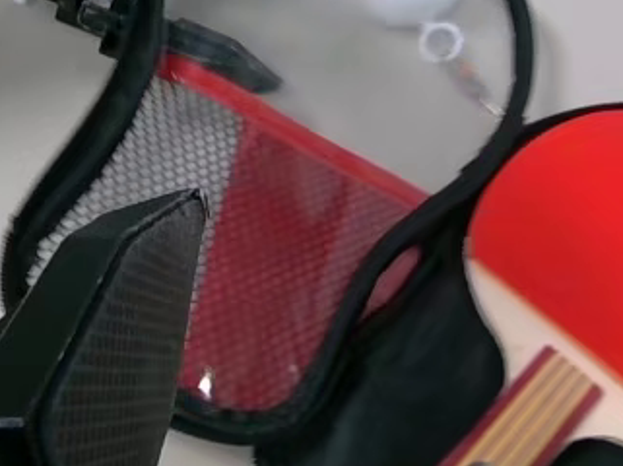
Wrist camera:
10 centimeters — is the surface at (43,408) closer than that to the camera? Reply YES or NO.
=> YES
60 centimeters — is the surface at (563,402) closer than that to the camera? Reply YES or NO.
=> YES
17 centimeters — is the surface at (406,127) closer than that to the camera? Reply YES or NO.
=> NO
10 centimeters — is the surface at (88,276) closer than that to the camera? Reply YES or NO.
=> YES
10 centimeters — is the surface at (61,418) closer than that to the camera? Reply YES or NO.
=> YES
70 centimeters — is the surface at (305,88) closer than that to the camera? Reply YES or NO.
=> YES
